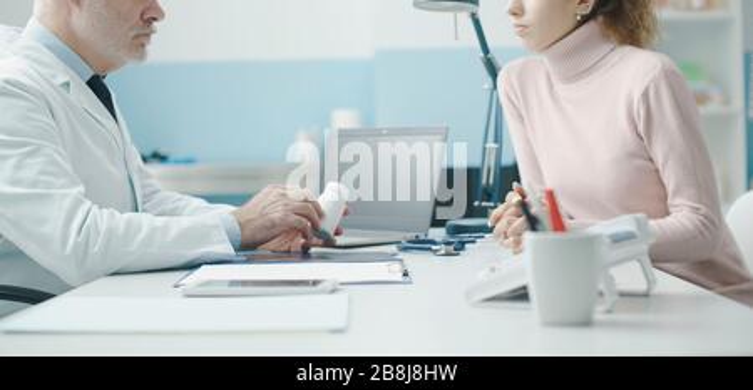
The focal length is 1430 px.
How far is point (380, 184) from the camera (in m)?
2.569
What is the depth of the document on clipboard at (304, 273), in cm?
191.3
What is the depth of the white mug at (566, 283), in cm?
143.7
